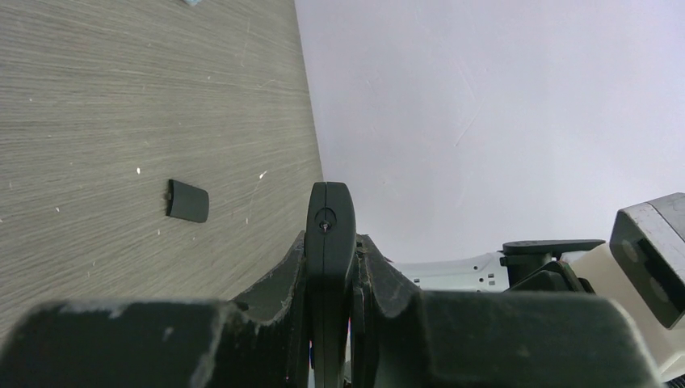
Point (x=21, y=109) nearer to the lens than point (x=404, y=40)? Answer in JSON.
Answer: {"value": true}
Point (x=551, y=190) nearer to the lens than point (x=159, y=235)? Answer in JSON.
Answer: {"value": false}
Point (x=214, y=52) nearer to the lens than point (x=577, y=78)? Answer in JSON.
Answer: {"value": true}
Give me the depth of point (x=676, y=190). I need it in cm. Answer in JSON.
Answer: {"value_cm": 69.5}
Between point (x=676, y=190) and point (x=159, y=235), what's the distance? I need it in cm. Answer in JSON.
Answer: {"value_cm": 92.4}
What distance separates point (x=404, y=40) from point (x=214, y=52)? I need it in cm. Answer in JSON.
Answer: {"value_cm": 44.9}
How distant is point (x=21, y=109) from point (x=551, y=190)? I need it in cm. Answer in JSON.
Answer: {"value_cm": 84.9}
